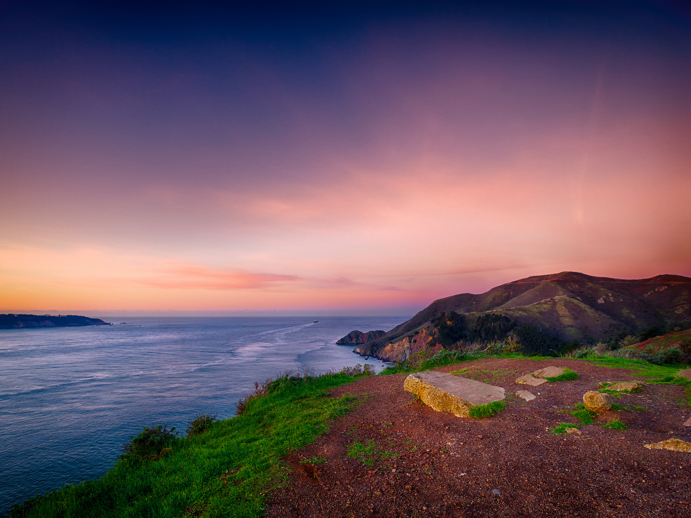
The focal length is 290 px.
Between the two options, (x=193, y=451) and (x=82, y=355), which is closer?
(x=193, y=451)

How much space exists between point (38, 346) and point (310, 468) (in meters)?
73.4

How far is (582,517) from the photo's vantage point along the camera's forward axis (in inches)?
139

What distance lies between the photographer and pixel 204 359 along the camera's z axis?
1541 inches

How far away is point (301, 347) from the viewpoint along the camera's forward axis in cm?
5960

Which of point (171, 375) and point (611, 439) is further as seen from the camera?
point (171, 375)

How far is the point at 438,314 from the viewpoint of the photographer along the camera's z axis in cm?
6702

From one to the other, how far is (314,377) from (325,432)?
264 inches

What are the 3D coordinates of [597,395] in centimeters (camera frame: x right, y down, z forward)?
(547, 301, 661)

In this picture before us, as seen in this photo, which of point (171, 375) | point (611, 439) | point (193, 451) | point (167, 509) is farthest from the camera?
point (171, 375)

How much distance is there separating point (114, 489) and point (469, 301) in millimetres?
75414

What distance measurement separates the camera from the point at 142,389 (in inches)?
894

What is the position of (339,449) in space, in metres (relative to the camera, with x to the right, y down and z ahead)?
(-0.15, 3.93, 5.88)

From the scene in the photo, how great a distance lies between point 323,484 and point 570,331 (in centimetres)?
4931

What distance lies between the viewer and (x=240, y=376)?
29.3m

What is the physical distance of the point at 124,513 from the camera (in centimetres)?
470

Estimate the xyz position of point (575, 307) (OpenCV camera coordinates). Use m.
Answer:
(37.35, 8.09, 49.35)

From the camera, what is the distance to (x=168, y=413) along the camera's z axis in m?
17.1

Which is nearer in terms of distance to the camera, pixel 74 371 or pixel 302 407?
pixel 302 407

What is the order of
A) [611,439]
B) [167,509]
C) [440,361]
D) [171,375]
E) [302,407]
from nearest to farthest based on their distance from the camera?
[167,509], [611,439], [302,407], [440,361], [171,375]

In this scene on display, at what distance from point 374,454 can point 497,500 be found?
2296 mm

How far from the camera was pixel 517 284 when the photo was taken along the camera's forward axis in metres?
74.7

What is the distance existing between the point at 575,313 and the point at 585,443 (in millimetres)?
52801
